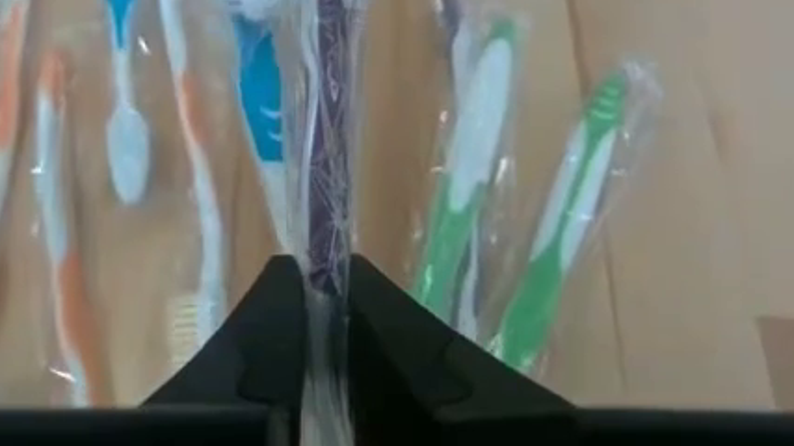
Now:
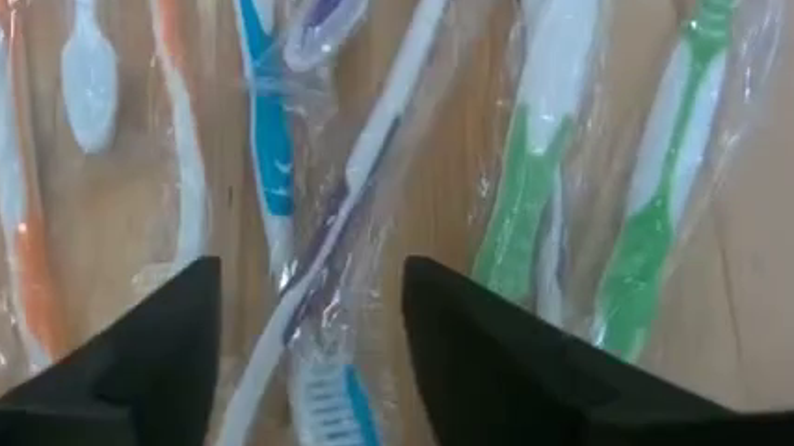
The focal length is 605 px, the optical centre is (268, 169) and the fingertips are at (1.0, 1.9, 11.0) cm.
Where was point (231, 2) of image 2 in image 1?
[235, 88]
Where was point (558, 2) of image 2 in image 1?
[478, 93]
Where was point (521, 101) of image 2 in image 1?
[447, 169]
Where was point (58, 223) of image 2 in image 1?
[91, 259]
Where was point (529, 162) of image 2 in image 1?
[451, 218]
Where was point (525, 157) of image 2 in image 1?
[448, 214]
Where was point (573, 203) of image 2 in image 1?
[487, 251]
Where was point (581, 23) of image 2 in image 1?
[494, 110]
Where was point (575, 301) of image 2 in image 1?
[485, 327]
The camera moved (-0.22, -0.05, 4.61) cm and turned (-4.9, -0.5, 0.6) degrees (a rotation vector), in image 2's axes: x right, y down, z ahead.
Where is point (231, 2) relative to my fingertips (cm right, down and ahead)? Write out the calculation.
Match in image 1: (235, 88)
Lens distortion: small
With the camera's turn undone = (235, 88) rotated by (4.9, 0.5, -0.6) degrees = (239, 35)
Disparity in y = 35 - 2 = 33 px
Pixels from centre = 35 - 169 = -134 px
Depth = (focal length · move down - pixels from centre · move ahead) / disparity = (605 · (-0.05) - (-134) · 4.61) / 33 = (-30.25 - (-617.74)) / 33 = 587.49 / 33 = 17.8 cm
Right of the camera = (x - centre x) · depth / focal length = (231 - 268) · 17.8 / 605 = -1.1 cm
Down from the camera = (y - centre y) · depth / focal length = (2 - 169) · 17.8 / 605 = -4.9 cm
Offset = (right, down, depth) - fingertips = (-1.1, -4.9, 17.8) - (1.0, 1.9, 11.0) = (-2.1, -6.8, 6.8) cm
Is that point where the fingertips would close? no
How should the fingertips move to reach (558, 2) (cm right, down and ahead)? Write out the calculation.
Match in image 1: (478, 93)
Lens distortion: small
With the camera's turn undone = (478, 93) rotated by (4.9, 0.5, -0.6) degrees = (486, 37)
Disparity in x = 486 - 558 = -72 px
Pixels from centre = 486 - 268 = 218 px
Depth = (focal length · move right - pixels from centre · move ahead) / disparity = (605 · (-0.22) - 218 · 4.61) / (-72) = (-133.1 - 1004.98) / (-72) = -1138.08 / (-72) = 15.8 cm
Right of the camera = (x - centre x) · depth / focal length = (558 - 268) · 15.8 / 605 = 7.6 cm
Down from the camera = (y - centre y) · depth / focal length = (2 - 169) · 15.8 / 605 = -4.4 cm
Offset = (right, down, depth) - fingertips = (7.6, -4.4, 15.8) - (1.0, 1.9, 11.0) = (6.6, -6.3, 4.8) cm
Is that point where the fingertips would close? no
